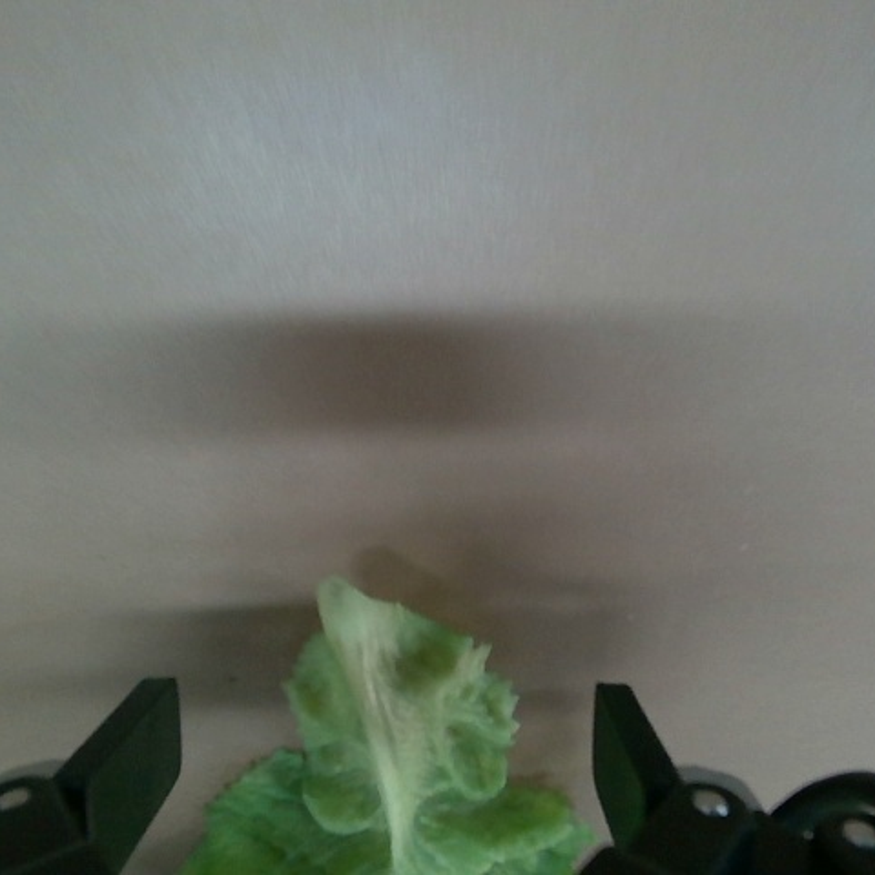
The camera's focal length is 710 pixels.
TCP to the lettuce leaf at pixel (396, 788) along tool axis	1.3 centimetres
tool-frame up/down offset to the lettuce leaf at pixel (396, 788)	down by 3.2 centimetres
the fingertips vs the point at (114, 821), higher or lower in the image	higher
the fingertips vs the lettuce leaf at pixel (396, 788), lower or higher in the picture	higher
